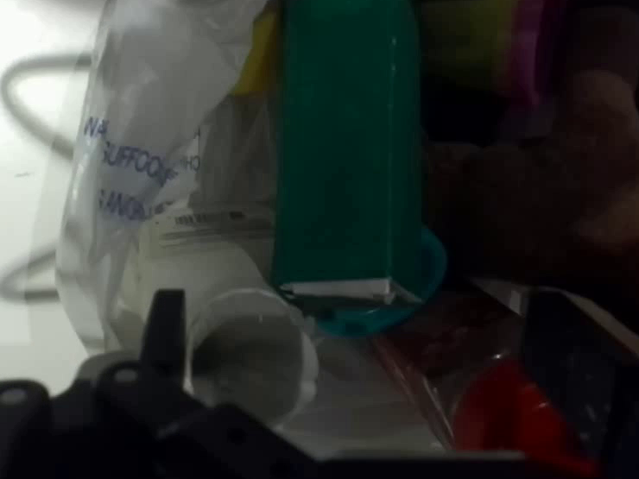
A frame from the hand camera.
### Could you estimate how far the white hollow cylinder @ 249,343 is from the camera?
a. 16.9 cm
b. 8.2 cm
a. 16.9 cm

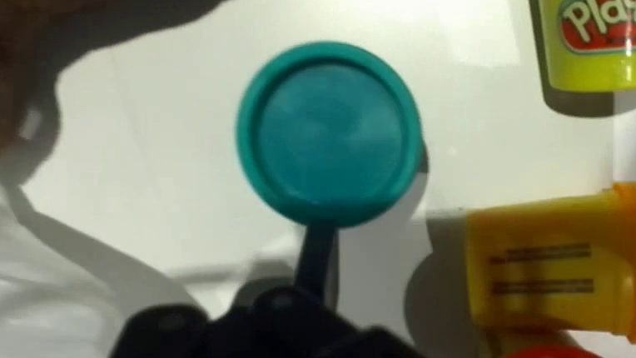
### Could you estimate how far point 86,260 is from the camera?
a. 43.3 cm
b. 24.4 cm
b. 24.4 cm

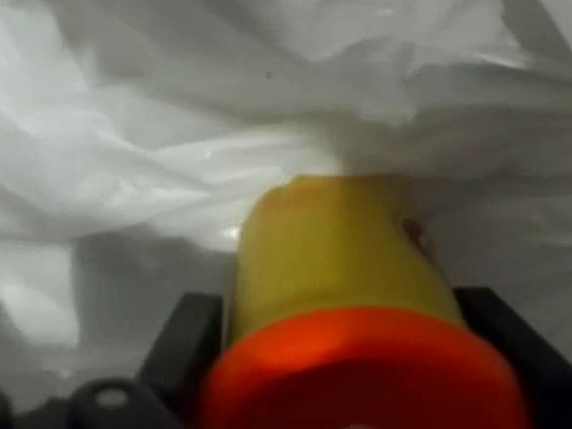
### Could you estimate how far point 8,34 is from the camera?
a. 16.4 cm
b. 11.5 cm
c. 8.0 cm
a. 16.4 cm

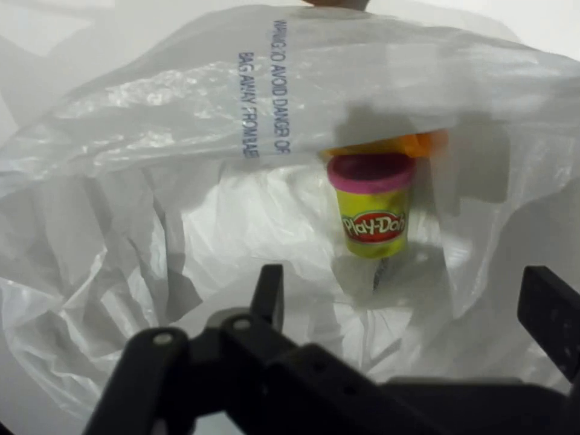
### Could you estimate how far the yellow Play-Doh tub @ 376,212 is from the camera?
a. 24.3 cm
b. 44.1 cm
a. 24.3 cm

